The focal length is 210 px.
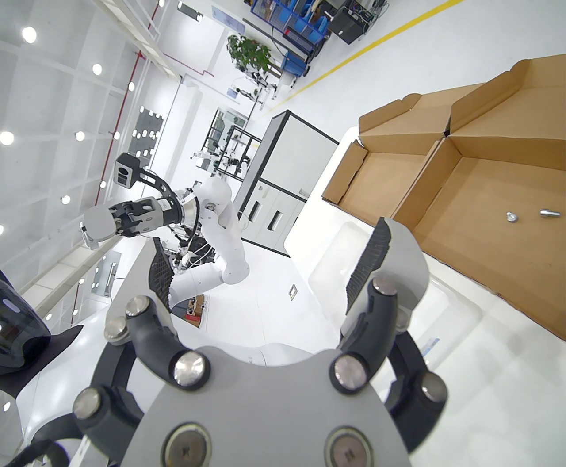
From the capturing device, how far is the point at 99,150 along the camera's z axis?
462.9 cm

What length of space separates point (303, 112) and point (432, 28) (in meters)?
2.655

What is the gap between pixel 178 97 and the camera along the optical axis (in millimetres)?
5359

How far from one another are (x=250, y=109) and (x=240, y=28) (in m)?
1.787

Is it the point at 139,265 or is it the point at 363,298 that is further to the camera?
the point at 139,265

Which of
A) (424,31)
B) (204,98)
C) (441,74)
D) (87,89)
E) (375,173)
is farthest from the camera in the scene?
(204,98)

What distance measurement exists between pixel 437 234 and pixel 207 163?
543.7cm

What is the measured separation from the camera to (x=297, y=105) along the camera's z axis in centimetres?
463.0

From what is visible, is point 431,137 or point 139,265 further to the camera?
point 431,137

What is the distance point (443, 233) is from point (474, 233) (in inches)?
2.06

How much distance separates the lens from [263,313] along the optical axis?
118.27 inches

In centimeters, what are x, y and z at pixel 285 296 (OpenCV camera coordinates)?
(17.9, 88.0, 268.0)

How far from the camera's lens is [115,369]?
6.7 cm

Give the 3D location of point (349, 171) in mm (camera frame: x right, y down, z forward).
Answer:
(265, -188, 710)

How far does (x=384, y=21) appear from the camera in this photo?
2446mm

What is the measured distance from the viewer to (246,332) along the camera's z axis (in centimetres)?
315.4

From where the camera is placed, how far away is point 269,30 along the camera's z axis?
4.750 m
